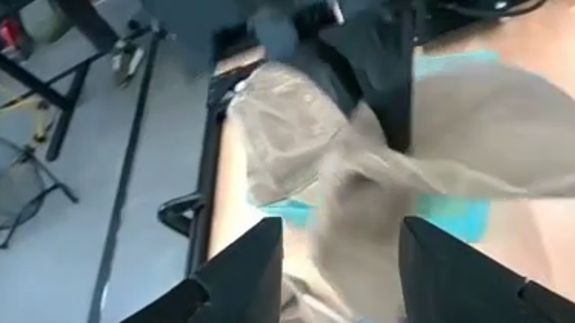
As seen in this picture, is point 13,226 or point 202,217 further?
point 13,226

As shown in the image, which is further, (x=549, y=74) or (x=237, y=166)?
(x=237, y=166)

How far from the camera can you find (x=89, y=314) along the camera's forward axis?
204.5 centimetres

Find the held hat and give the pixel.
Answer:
[478, 151]

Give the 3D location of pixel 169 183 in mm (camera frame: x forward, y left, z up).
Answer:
(2215, 518, -98)

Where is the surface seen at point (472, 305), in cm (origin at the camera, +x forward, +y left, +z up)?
(7.6, -2.9, -2.2)

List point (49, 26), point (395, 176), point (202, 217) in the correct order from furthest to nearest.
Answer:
1. point (49, 26)
2. point (202, 217)
3. point (395, 176)

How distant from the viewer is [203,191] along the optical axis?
684mm

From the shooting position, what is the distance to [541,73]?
1.703ft

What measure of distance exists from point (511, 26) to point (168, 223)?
0.51m

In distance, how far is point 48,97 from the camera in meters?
3.09

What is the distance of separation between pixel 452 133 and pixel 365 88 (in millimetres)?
47

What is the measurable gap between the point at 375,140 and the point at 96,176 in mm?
2561

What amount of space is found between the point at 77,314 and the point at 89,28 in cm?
159.8

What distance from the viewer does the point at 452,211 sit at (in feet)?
1.57

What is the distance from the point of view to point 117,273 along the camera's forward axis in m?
2.09

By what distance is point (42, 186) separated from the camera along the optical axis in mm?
2601

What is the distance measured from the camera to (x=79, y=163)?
274.9cm
